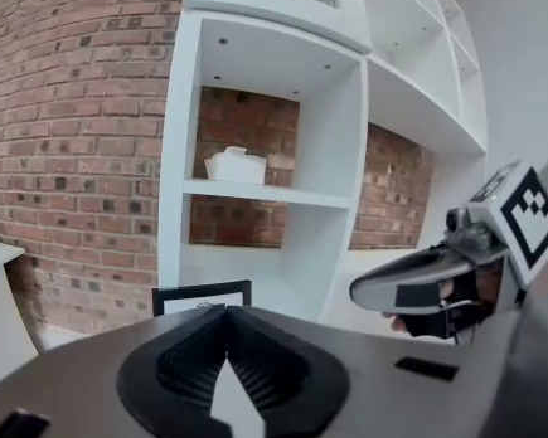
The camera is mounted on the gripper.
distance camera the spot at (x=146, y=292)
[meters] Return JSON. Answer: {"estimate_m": 0.521}
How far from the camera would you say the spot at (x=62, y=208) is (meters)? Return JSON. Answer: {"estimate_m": 0.354}
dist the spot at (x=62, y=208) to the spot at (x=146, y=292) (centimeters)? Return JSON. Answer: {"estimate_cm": 39.8}
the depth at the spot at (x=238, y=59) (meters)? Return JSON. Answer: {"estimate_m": 0.279}
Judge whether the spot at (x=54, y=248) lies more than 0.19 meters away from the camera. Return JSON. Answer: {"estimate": true}
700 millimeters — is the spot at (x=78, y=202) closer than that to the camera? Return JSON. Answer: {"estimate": true}
